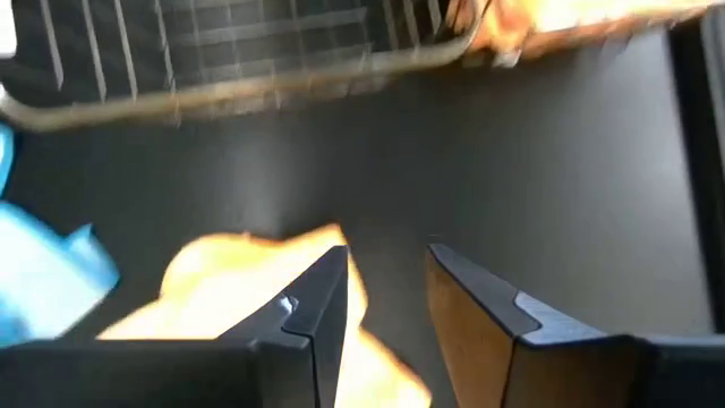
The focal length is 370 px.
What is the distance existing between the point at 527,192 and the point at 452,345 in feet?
0.825

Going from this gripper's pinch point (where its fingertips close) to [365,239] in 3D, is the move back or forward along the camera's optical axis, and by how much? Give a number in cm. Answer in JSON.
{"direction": "forward", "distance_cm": 18.2}

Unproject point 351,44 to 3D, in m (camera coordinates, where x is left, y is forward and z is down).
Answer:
(0.006, 0.291, -0.125)

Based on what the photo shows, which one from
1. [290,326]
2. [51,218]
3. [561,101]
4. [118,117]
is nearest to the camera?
[290,326]

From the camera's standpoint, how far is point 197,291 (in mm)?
236

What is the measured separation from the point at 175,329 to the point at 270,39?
0.709 feet

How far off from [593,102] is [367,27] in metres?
0.199

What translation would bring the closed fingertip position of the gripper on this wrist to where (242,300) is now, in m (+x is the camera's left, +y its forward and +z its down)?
(0.088, 0.138, 0.046)

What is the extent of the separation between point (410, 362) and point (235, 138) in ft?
0.732

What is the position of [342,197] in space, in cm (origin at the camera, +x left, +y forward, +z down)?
(1.3, 29.0, -0.5)

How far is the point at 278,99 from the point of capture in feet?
0.936

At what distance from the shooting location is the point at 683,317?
0.324 m

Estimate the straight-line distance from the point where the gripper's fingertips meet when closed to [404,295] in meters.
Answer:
0.195

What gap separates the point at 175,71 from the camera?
278 mm

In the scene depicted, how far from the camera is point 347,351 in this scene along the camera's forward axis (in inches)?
10.76

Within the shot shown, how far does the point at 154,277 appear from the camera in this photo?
27.7cm

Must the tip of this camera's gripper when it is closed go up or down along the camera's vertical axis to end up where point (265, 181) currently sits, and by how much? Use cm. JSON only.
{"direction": "up", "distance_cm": 3.5}

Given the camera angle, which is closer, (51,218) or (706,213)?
(51,218)

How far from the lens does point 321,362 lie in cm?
6.2

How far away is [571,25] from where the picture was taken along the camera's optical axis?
214 mm

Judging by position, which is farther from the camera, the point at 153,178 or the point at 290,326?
the point at 153,178

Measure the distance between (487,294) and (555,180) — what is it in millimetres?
273

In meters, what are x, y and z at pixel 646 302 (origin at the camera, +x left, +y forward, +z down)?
(-0.250, 0.319, 0.086)

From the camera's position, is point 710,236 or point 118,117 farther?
point 710,236

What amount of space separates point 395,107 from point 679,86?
0.825 ft

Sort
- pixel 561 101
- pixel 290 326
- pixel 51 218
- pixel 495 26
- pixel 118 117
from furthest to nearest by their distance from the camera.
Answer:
1. pixel 561 101
2. pixel 51 218
3. pixel 495 26
4. pixel 118 117
5. pixel 290 326

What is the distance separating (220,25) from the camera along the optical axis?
0.281m
